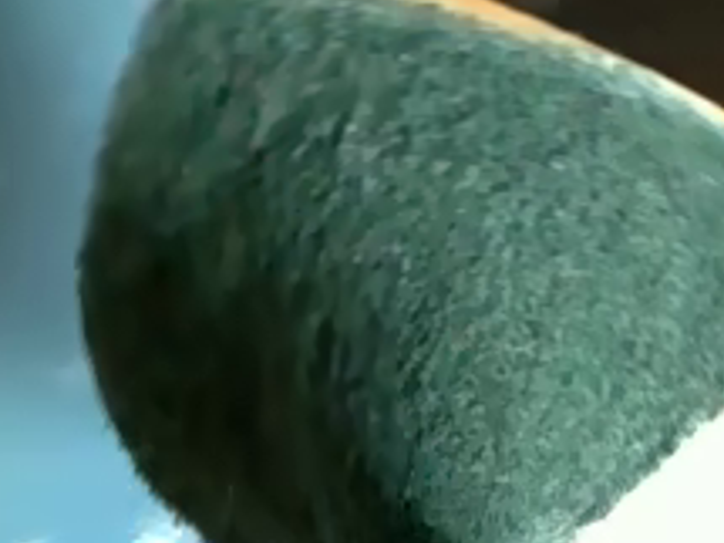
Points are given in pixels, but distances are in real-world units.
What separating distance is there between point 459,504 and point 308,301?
0.019 meters

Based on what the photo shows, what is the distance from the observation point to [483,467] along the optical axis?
0.084 meters

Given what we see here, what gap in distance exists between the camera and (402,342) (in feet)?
0.273

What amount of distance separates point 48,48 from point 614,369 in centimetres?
18.3

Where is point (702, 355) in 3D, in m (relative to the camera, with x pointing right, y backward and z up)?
(0.028, -0.088, -0.007)

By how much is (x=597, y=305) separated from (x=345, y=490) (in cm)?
2.4

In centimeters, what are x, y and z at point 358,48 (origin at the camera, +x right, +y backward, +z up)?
(0.0, -8.2, 1.7)

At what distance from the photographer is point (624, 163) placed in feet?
0.279

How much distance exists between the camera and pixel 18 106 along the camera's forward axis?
0.762 feet

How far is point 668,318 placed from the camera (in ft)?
0.285

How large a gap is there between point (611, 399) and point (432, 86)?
0.028 meters

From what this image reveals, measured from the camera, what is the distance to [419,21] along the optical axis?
0.082m

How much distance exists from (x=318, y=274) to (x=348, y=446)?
0.013m

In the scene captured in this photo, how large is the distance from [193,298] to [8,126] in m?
0.158

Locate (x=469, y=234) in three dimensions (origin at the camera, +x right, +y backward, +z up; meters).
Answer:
(0.008, -0.083, 0.003)

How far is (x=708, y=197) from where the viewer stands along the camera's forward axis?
8.7cm

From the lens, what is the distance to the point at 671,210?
0.086 m

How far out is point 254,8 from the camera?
83 mm
